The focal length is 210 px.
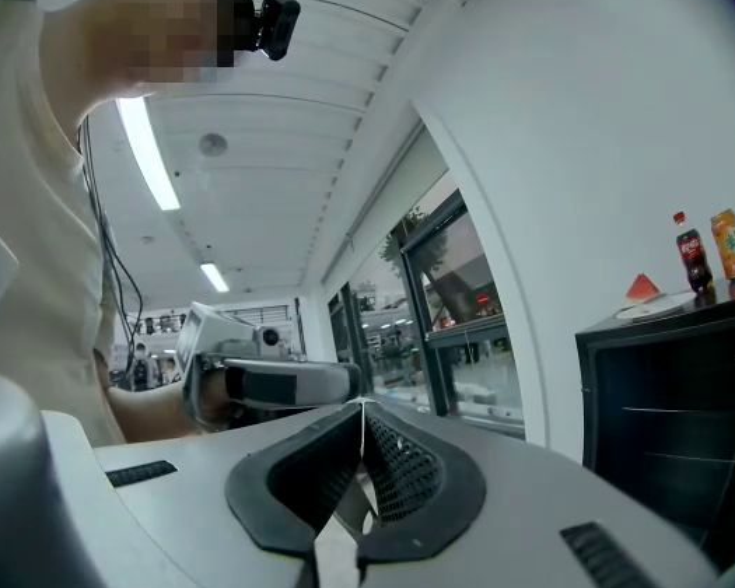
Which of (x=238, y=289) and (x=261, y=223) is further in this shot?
(x=238, y=289)

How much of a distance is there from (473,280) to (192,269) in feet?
11.885

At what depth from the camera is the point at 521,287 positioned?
69.7 centimetres

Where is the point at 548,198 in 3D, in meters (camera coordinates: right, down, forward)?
(0.603, -0.327, 0.553)

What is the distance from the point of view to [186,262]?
2477 millimetres

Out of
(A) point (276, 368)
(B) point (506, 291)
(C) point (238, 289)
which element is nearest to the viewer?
(A) point (276, 368)

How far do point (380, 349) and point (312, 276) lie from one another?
6.810ft

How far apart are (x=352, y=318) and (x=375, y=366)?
2.533 feet

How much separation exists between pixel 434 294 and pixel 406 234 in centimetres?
56.8

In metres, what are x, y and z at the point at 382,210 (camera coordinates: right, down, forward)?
(0.147, -0.788, 1.931)

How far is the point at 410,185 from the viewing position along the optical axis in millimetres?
1539

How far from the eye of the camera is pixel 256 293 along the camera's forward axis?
3.810 meters

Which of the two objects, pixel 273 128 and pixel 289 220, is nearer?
pixel 273 128

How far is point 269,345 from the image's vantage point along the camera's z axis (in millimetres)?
199

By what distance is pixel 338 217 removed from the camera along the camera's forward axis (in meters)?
2.357

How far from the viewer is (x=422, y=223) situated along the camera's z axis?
155.5 centimetres

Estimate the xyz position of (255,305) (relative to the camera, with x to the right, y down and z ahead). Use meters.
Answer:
(-2.348, 0.237, 4.117)

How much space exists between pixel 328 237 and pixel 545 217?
248.0cm

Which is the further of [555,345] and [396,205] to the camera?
[396,205]

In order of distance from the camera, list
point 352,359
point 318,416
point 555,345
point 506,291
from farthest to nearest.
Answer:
point 352,359, point 506,291, point 555,345, point 318,416

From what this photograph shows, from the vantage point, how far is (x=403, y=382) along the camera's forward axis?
6.897 feet

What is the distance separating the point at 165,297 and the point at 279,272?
2.300 metres

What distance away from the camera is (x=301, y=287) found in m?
4.154
